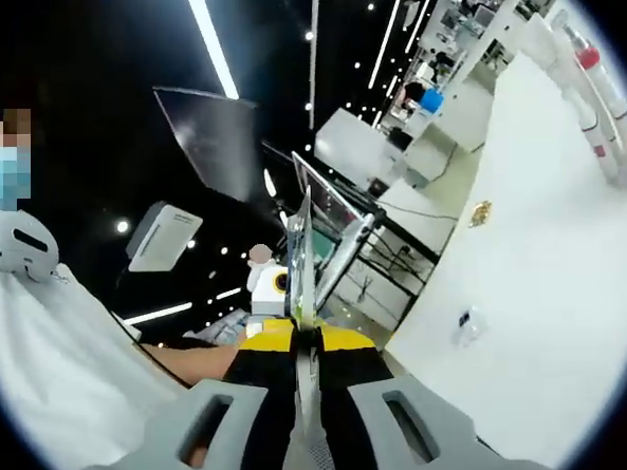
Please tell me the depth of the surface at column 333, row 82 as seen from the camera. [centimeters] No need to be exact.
About 377 centimeters.
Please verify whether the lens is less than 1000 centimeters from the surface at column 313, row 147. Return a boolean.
True
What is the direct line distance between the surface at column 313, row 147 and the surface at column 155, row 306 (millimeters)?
About 4913 millimeters.
